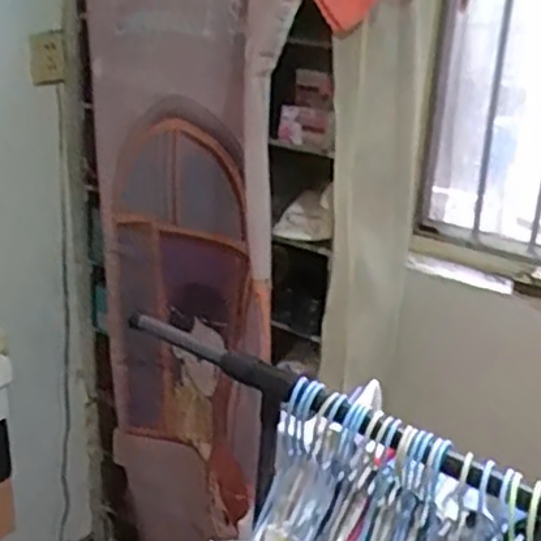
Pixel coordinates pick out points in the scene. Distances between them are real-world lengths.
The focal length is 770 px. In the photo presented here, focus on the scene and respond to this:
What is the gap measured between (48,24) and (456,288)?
97.3cm

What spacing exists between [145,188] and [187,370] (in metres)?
0.390

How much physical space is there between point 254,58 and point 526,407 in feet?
3.068

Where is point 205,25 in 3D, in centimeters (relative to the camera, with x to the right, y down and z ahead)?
(-11.7, -44.1, 137.0)

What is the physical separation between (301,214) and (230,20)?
38.0 cm

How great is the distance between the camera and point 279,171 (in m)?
1.420

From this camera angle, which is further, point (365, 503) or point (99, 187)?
point (99, 187)

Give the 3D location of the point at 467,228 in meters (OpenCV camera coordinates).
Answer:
(0.424, -0.091, 1.697)

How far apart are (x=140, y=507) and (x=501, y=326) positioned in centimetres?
103.7

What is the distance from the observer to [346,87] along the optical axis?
1232 mm

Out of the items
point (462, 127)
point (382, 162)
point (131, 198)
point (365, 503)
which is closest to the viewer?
point (365, 503)

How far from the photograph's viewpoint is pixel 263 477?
2.676ft

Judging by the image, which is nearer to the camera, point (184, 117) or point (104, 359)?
point (184, 117)

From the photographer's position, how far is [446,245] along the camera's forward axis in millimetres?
1694

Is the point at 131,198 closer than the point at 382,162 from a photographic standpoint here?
No

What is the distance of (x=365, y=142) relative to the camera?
130.0 cm

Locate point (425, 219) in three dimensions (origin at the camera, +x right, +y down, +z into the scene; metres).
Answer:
(0.334, -0.110, 1.689)

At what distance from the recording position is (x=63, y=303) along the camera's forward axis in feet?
5.662

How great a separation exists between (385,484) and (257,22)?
832 mm

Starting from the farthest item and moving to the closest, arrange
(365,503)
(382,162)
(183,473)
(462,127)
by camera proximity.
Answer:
(183,473), (462,127), (382,162), (365,503)

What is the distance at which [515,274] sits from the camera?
160.2 centimetres

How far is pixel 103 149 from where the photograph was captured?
1554mm

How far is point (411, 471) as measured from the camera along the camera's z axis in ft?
2.258
